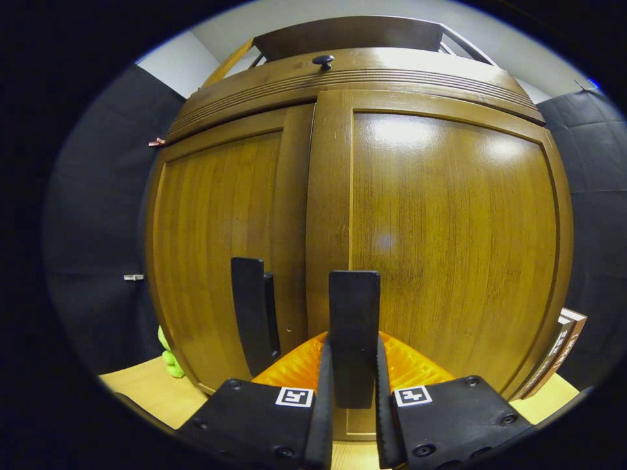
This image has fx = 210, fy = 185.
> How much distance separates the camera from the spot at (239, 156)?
8.2 inches
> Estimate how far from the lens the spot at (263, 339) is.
6.5 inches
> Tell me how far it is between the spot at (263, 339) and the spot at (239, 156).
8.3 inches
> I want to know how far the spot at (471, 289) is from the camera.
4.9 inches
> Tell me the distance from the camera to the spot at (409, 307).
5.6 inches
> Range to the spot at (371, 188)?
5.9 inches
